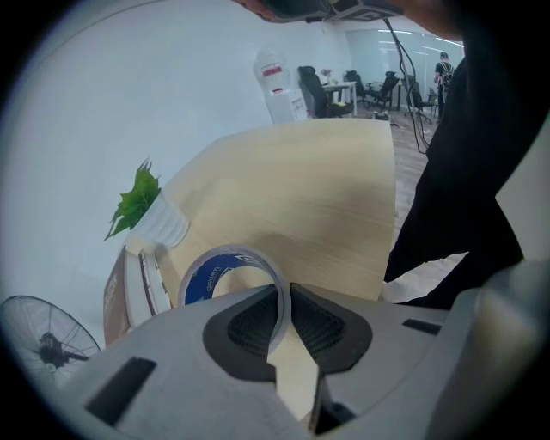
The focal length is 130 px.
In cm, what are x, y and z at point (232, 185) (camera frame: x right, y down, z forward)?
(-11.2, -8.6, 30.8)

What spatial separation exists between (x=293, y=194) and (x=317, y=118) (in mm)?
2193

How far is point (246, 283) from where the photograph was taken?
15.2 centimetres

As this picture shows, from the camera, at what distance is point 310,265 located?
0.142 m

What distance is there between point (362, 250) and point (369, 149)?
0.237 m

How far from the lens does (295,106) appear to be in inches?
43.70

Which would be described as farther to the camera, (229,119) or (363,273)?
(229,119)

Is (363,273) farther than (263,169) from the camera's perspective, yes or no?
No

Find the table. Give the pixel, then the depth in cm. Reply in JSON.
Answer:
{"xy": [301, 173], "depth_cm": 24.7}

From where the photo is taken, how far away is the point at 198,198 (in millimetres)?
338

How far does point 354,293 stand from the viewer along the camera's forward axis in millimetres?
110

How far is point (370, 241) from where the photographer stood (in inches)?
5.23

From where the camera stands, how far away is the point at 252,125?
106.6 centimetres

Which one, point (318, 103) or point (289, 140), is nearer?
point (289, 140)

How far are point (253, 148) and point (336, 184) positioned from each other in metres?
0.345

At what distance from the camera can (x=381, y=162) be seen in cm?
19.6

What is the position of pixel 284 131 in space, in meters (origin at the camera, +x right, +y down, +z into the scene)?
(0.024, -0.335, 0.433)

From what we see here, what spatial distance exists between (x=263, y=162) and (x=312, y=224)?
0.765 feet
